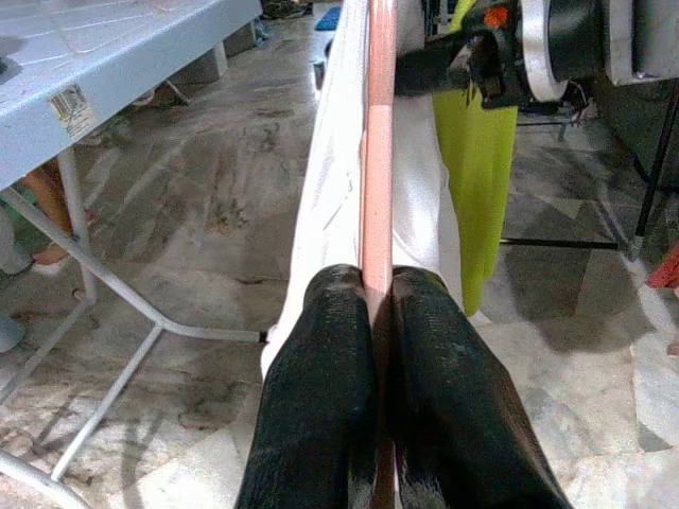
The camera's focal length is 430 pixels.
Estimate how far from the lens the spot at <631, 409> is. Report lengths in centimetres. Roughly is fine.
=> 86 cm
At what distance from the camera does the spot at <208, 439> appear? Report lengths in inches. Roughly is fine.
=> 34 in
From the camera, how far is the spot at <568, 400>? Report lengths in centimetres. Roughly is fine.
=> 89 cm
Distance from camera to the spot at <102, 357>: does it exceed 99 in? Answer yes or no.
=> no
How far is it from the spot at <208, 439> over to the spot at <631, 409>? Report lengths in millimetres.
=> 851 mm
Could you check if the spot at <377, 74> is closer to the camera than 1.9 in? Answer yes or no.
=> no
